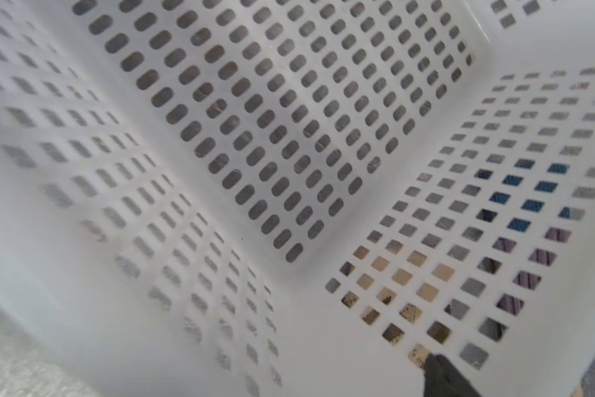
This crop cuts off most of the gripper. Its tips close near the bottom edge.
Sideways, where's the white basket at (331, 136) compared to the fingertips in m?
0.015 right

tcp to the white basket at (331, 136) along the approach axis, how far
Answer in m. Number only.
0.120

